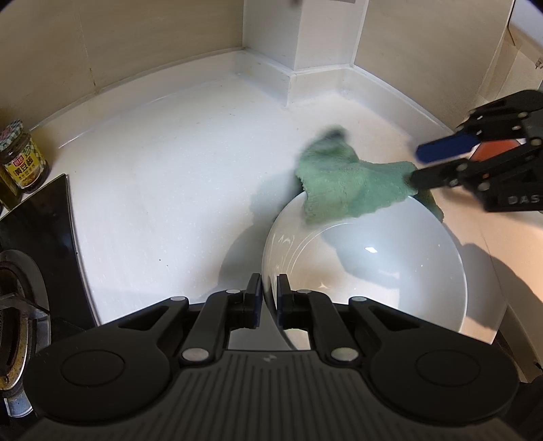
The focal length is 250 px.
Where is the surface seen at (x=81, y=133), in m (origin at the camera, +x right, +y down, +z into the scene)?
(-0.391, -0.189, 0.383)

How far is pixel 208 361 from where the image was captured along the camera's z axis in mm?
58

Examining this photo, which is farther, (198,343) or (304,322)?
(304,322)

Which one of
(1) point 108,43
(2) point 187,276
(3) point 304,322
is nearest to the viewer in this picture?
(3) point 304,322

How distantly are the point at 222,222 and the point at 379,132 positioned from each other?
30.7 cm

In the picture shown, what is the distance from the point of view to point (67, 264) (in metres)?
0.213

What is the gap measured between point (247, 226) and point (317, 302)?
0.608ft

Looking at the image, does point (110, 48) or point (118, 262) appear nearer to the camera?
point (118, 262)

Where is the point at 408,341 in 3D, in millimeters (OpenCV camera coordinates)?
(39, 33, 60)

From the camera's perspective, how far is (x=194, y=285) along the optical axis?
0.231 metres

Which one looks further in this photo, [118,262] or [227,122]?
[227,122]

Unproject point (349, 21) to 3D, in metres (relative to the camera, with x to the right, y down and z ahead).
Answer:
(0.127, -0.337, 0.301)

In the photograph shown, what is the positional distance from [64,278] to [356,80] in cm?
51.9

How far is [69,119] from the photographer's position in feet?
1.150

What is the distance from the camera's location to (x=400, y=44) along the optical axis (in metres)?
0.271

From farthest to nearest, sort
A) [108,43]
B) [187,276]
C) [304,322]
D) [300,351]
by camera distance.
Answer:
1. [108,43]
2. [187,276]
3. [304,322]
4. [300,351]

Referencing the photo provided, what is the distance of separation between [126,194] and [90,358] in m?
0.287

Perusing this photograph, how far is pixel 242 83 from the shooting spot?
441mm

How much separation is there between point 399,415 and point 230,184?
0.957 feet

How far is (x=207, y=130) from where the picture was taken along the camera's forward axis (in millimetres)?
360

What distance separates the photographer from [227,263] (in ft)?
0.809

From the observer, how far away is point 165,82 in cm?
40.7

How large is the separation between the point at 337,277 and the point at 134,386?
19.4 cm
